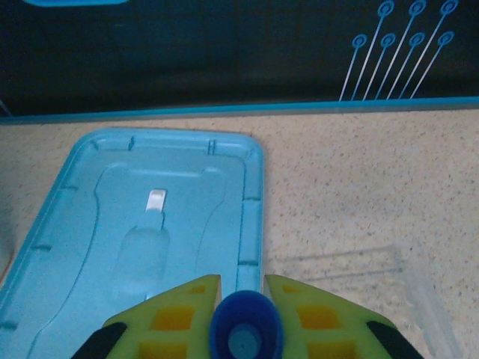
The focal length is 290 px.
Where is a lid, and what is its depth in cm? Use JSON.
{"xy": [148, 211], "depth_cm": 33.0}
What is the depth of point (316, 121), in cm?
40.8
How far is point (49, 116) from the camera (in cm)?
43.7
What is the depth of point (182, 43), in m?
0.360
